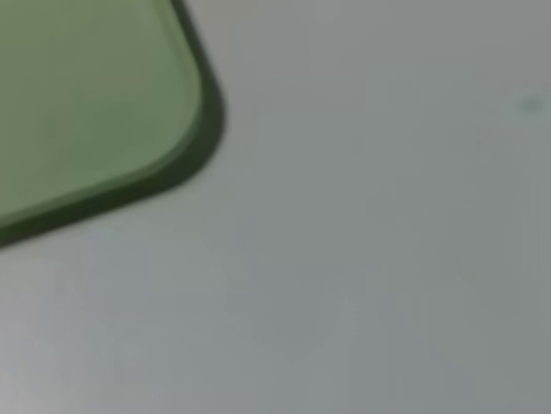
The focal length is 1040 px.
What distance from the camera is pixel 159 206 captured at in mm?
380

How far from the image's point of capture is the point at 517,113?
1.264 ft

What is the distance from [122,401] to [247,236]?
0.071 metres

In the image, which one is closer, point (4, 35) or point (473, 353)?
point (473, 353)

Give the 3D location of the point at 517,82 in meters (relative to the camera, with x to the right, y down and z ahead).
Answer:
(0.091, -0.047, 0.391)

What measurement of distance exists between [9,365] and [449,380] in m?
0.148

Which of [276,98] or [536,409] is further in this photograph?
[276,98]

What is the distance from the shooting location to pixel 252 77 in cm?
40.0

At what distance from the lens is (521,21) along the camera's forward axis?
1.320 ft

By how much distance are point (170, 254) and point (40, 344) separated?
0.053 meters

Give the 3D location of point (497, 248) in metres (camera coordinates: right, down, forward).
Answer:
(0.078, 0.015, 0.362)

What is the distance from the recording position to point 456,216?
36.9cm

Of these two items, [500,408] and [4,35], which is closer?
[500,408]

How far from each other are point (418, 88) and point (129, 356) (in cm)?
14.6

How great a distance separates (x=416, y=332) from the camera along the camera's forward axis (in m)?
0.352

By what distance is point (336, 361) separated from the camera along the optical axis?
0.350 m

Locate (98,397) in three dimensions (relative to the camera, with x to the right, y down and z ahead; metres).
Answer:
(-0.059, 0.064, 0.351)

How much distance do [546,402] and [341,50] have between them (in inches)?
6.10

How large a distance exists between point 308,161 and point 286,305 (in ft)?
0.185

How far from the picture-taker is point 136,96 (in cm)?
39.7

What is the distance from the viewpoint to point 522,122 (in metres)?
0.383
